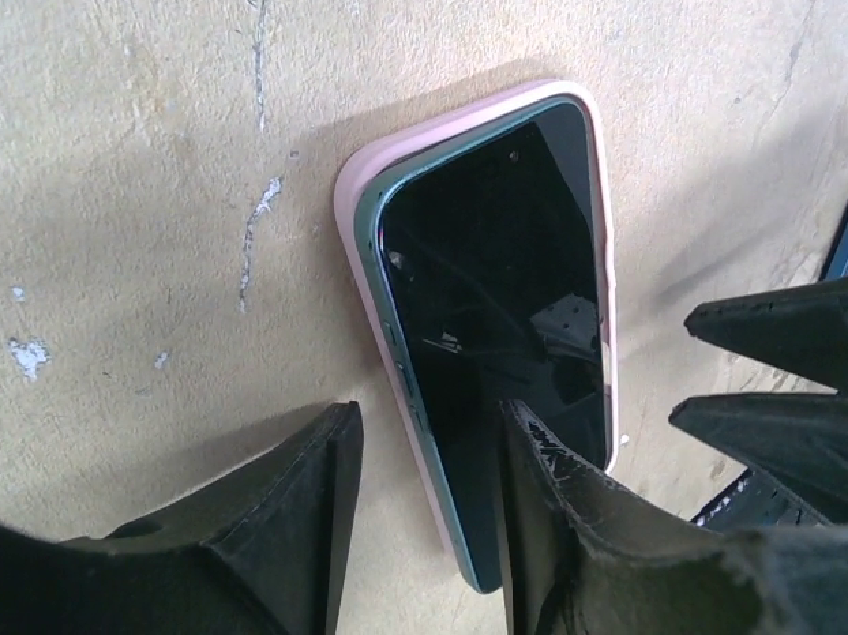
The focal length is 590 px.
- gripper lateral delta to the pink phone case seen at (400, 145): Left 0.5 cm.
